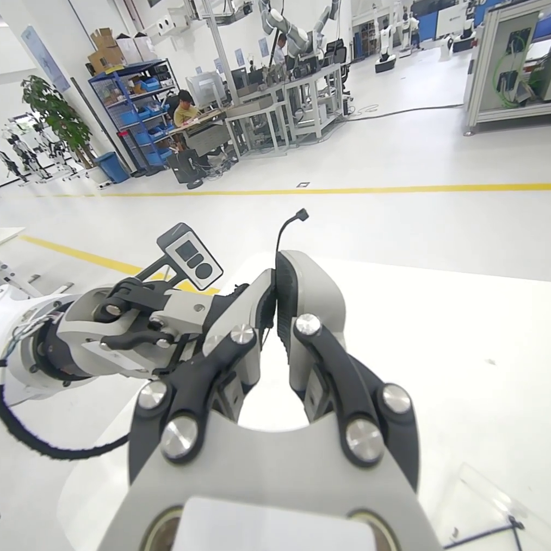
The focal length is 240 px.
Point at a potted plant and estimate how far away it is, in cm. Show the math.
Pixel: (42, 96)
Edges: (52, 129), (73, 109)
Apparent span = sqrt((73 - 52)^2 + (129 - 109)^2) = 29 px
Real span: about 51.4 cm
Distance = focal length * real span / apparent span = 240 * 51.4 / 29 = 425.4 cm
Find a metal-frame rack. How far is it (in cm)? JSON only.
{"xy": [138, 116], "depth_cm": 427.3}
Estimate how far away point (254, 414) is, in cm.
36.7
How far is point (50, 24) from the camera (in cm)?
363.7
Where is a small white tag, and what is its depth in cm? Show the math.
Pixel: (221, 535)
Edges: (177, 534), (372, 534)
Apparent span = 372 - 177 = 195 px
Real span: about 3.4 cm
Distance = focal length * real span / apparent span = 240 * 3.4 / 195 = 4.2 cm
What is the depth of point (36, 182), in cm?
570.3
